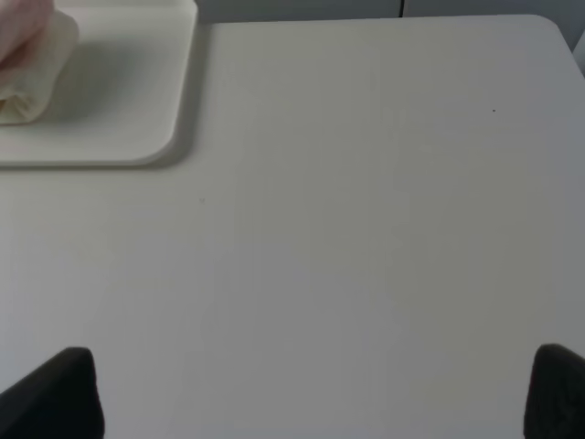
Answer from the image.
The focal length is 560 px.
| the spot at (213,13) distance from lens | 29.3 inches |
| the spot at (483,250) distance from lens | 17.4 inches |
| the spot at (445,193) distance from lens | 18.8 inches |
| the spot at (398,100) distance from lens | 21.8 inches |
